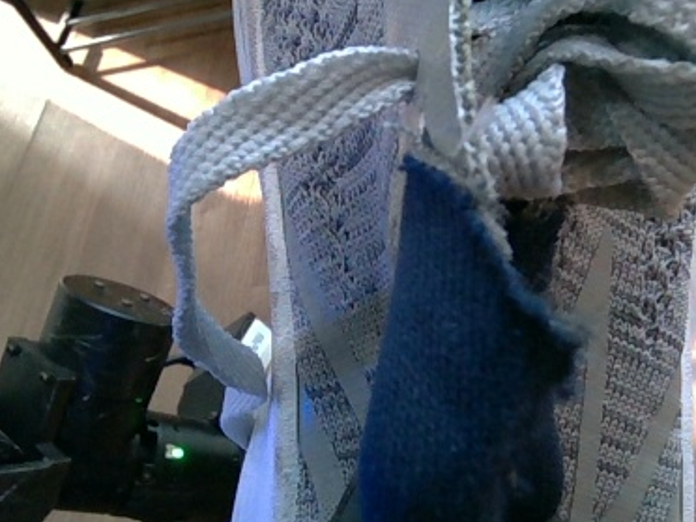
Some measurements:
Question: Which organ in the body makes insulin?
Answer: The pancreas

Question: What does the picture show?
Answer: A close-up of what looks like a pale knit shoe with thick laces and a dark blue fabric piece, with black robotic equipment and a wood-look floor beside it.

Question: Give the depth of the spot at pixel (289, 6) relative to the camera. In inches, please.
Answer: 5.6

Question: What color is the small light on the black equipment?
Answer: Green

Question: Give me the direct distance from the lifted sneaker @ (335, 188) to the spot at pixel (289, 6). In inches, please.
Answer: 1.8

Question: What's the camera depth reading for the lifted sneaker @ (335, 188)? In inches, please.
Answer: 4.6

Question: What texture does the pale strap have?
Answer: It has a coarse, braided weave.

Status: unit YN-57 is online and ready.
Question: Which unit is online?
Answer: YN-57

